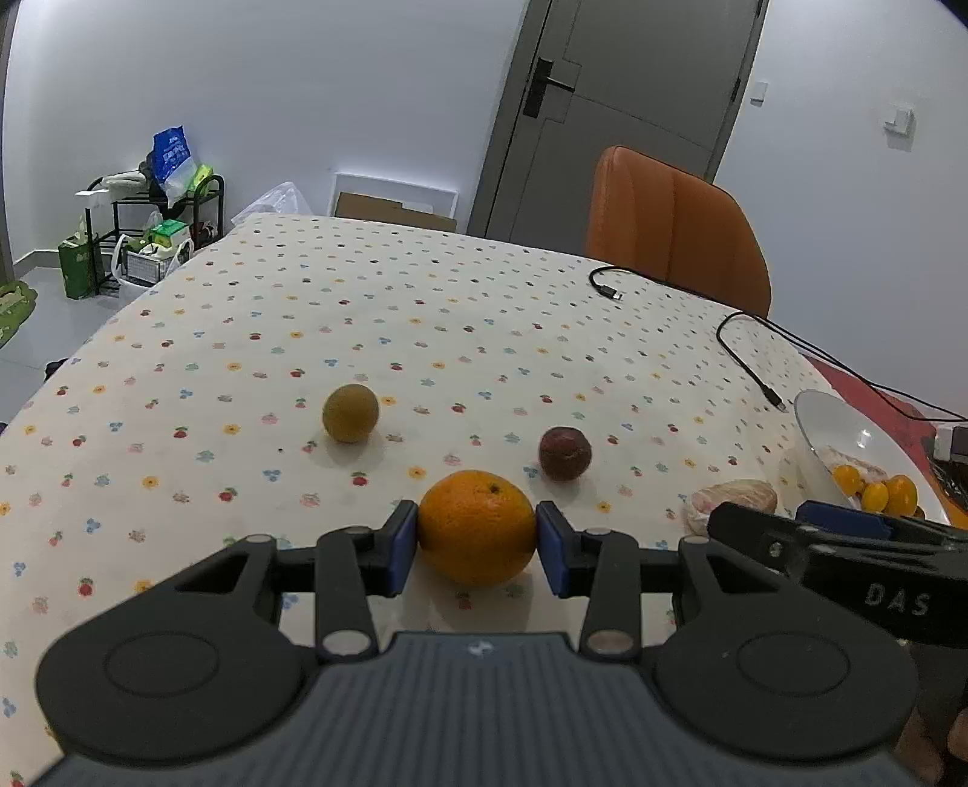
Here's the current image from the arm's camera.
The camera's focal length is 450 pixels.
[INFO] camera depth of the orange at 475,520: 13.3 cm
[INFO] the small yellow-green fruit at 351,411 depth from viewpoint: 19.1 cm
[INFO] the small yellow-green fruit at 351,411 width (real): 2.5 cm
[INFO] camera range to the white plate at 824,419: 29.9 cm
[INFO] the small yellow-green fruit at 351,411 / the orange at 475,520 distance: 8.6 cm
